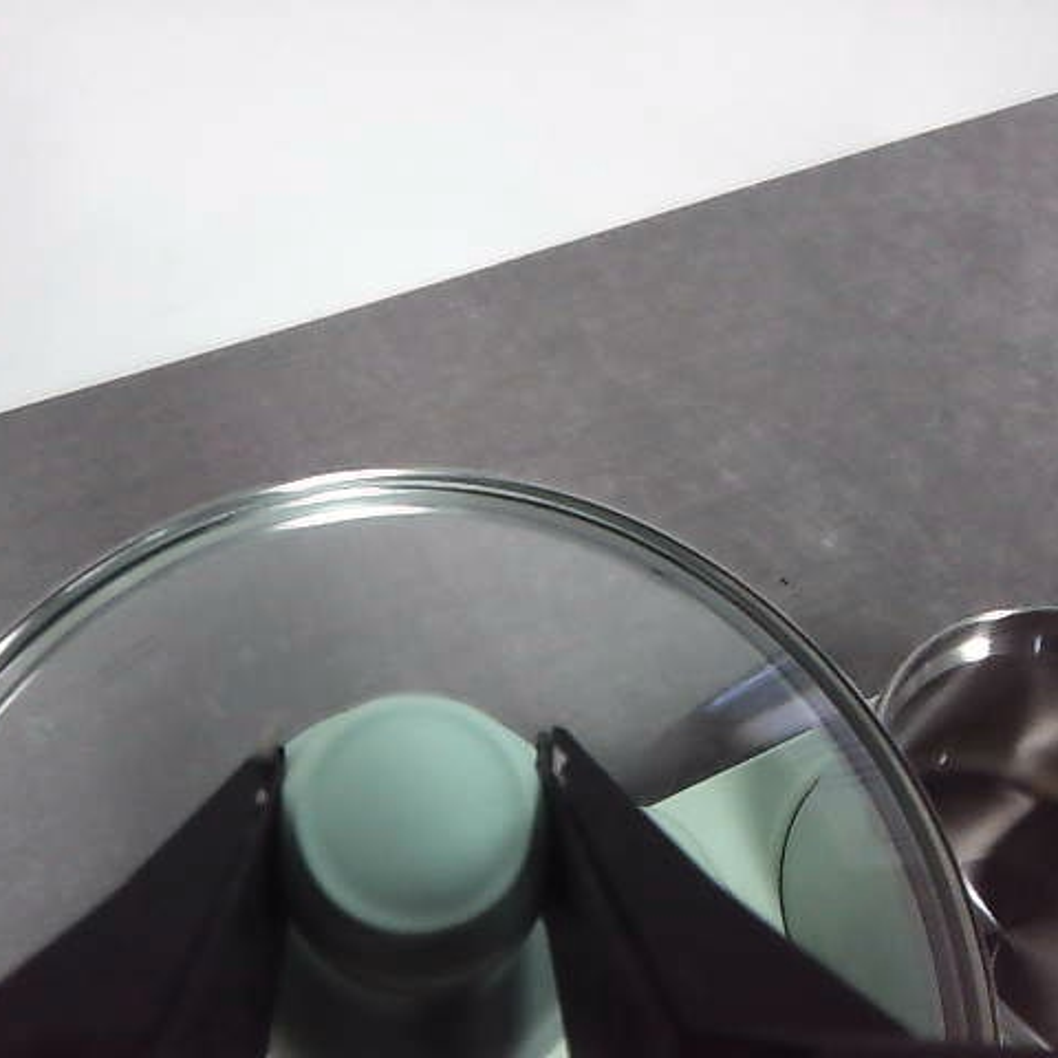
<question>With a dark bar growing down from the image's top, would the mint-green knob stay uncovered longer than the lid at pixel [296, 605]?</question>
<answer>yes</answer>
<question>Reading the photo row by row from the top, which of the mint-green knob or the lid would you reach first?</question>
<answer>the lid</answer>
<question>For the lid to come late in a sideways sweep across the picture, which side should the sweep start on, right or left?</question>
<answer>right</answer>
<question>Is the left half of the image free of the lid?</question>
<answer>no</answer>
<question>Assuming the lid and the mint-green knob were identical in real size, which would cover fewer pixels, the lid or the mint-green knob?</question>
<answer>the lid</answer>
